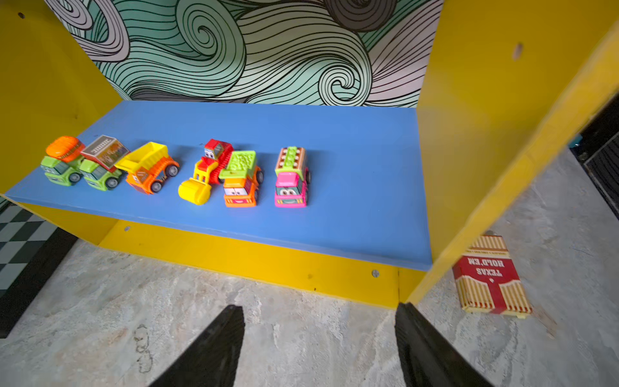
**Tell which is farther away: the red-and-tan card box or the spot at pixel (554, 72). Tell me briefly.**
the red-and-tan card box

**What's the camera depth reading for the spot at pixel (118, 65) in cm? Tell me briefly.**
Approximately 53.9 cm.

**From where this photo was taken, how far away is the spot at pixel (329, 50) in cm? Tell me briefly.**
About 42.4 cm from the camera.

**Find the pink truck and give the pixel.**
(290, 181)

